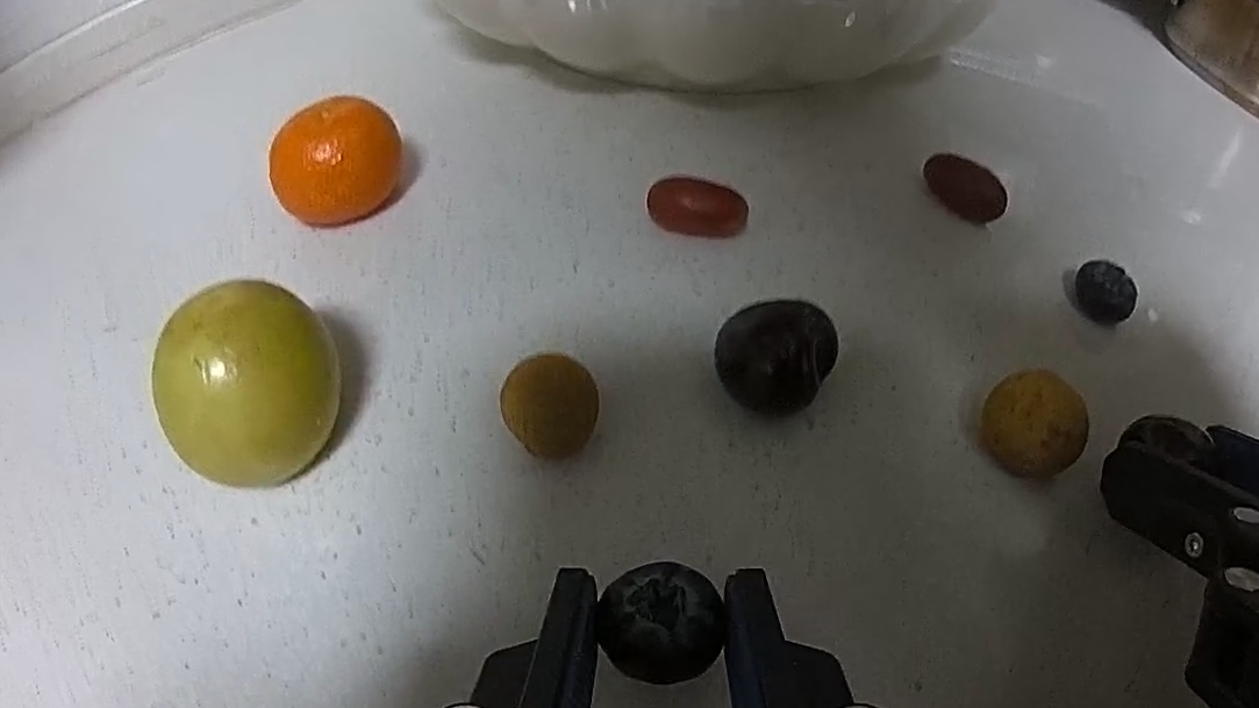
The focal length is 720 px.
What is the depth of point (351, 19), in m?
0.323
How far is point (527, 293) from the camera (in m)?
0.195
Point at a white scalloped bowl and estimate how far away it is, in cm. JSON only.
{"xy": [715, 2], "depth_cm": 19.2}
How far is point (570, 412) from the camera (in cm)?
15.6
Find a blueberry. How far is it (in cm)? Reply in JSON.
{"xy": [659, 621], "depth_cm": 11.3}
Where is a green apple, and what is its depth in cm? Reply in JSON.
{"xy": [247, 383], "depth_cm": 13.3}
